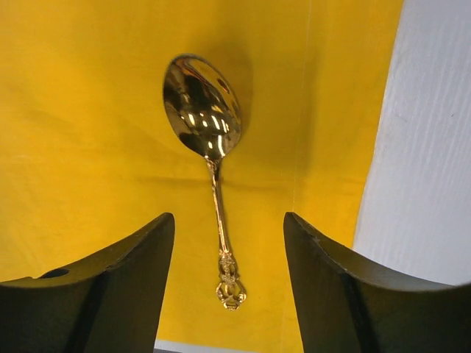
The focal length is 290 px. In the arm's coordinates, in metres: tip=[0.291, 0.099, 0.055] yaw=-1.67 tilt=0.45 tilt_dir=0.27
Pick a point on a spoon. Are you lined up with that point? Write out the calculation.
Spoon: pixel (200, 101)
Where the gripper would land: (240, 182)
Offset right in the picture ~ -0.018 m
Offset up in the picture ~ 0.056 m
Picture right, in the arm's axes = (cos(yaw), sin(yaw)) = (cos(-1.67), sin(-1.67)) = (-0.099, -0.995)
Picture up, in the arm's axes = (-sin(yaw), cos(yaw)) = (0.995, -0.099)
Move = offset right * picture right + offset up * picture up = -0.018 * (-0.099, -0.995) + 0.056 * (0.995, -0.099) = (0.058, 0.012) m
New position = tip + move = (0.291, 0.099) + (0.058, 0.012) = (0.349, 0.111) m
Length of the move = sqrt(0.058**2 + 0.012**2) = 0.059 m
Lined up (within 0.02 m)? 0.059 >= 0.02, so no
